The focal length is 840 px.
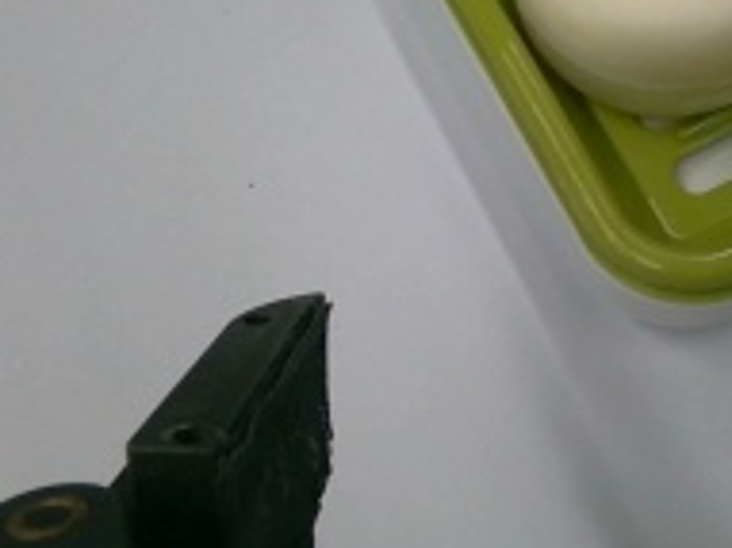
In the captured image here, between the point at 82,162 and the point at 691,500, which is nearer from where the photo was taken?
the point at 691,500

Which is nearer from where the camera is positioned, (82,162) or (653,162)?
(653,162)

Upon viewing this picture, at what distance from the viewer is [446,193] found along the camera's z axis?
0.631 ft

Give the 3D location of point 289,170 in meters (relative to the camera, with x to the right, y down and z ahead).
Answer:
(-0.018, -0.025, 0.206)

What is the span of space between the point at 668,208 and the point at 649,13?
4.2 centimetres

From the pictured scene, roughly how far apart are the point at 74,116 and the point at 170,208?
0.041 meters

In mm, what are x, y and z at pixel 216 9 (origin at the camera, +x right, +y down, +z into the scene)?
(-38, -69, 227)

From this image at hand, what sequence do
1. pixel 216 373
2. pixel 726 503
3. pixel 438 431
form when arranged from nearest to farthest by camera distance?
pixel 216 373, pixel 726 503, pixel 438 431

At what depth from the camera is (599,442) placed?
0.165 metres

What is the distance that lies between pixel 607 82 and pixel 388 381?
3.05 inches

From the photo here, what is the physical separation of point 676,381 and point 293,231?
0.306 feet

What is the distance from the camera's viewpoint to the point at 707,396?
162 millimetres

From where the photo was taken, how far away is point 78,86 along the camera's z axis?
0.757ft

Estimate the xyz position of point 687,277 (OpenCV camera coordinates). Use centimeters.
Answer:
(5.6, 0.1, 13.8)

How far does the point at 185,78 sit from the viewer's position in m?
0.222

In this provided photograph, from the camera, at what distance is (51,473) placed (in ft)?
0.648

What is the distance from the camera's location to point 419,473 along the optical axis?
0.174 m

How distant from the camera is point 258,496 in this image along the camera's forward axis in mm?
71

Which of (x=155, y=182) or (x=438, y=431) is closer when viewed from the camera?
(x=438, y=431)

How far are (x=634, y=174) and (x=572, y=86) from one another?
2.3 cm

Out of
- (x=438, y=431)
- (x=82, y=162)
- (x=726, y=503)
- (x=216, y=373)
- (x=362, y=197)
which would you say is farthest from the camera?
(x=82, y=162)

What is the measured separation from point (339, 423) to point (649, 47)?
100mm

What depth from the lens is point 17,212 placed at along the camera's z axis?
0.223m
